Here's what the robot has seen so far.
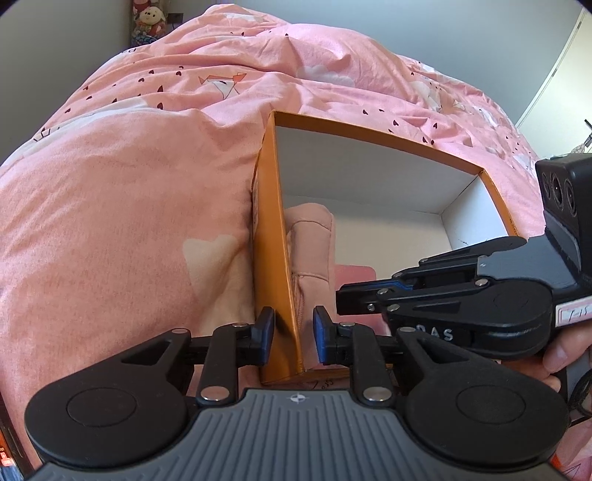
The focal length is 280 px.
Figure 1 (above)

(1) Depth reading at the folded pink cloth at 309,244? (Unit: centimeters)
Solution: About 18.9 cm.
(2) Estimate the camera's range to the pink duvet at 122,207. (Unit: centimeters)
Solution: About 14.2 cm.
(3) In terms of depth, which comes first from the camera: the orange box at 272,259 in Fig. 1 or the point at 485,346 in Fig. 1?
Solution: The point at 485,346 in Fig. 1.
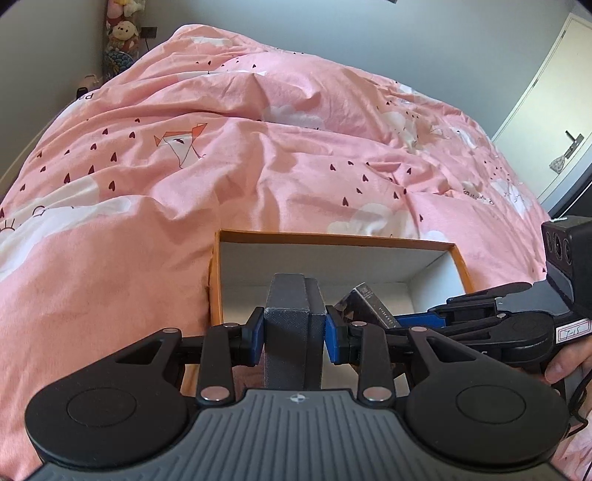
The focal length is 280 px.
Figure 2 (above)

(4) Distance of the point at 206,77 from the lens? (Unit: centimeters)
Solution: About 48.4 cm.
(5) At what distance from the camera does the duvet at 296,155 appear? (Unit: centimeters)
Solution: About 48.8 cm.
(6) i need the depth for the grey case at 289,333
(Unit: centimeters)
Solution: About 12.7 cm.
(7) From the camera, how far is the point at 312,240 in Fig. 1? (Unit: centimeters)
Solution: About 19.1 cm.
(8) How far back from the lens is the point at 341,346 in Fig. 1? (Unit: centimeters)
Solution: About 10.0 cm.
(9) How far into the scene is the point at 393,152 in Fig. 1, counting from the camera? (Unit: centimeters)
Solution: About 28.4 cm.
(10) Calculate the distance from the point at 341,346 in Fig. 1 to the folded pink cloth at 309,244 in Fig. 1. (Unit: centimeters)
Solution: About 9.8 cm.
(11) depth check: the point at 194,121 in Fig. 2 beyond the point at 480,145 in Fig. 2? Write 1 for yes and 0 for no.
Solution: 0
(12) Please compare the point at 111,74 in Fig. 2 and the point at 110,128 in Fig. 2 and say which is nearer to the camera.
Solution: The point at 110,128 in Fig. 2.
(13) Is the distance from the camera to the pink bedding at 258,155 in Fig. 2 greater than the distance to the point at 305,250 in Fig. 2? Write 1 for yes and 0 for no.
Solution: 1
